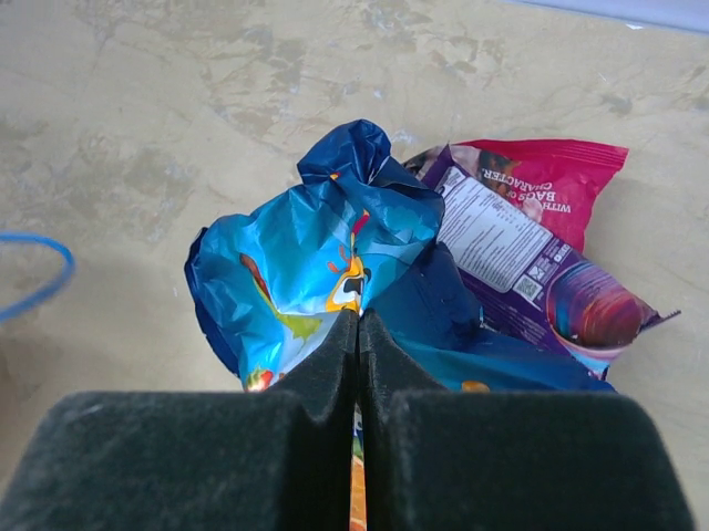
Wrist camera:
- closer one? point x=123, y=225 / the crumpled blue packet seen at x=299, y=260
- The crumpled blue packet seen at x=299, y=260
- Does point x=357, y=385 lie farther from the camera than point x=192, y=31? Return a boolean.
- False
- In three-dimensional space, how far apart are the crumpled blue packet seen at x=299, y=260 and the red-pink chip bag seen at x=554, y=183?
- 0.186m
